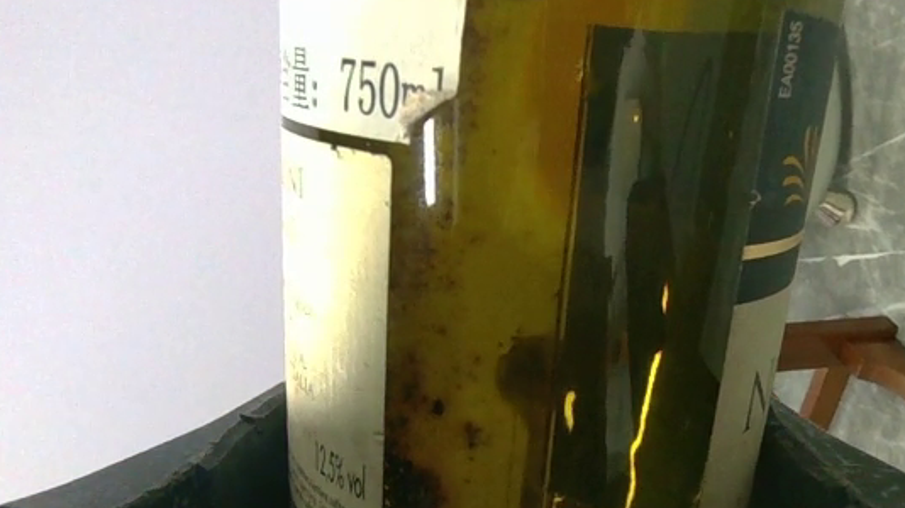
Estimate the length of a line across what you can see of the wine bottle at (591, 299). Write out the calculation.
True size ≈ 6.3 cm
Edges: (285, 299), (785, 299)
Apparent size = 785 - 285 = 500 px
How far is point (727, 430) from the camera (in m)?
0.091
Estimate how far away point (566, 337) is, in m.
0.079
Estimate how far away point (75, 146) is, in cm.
57.8
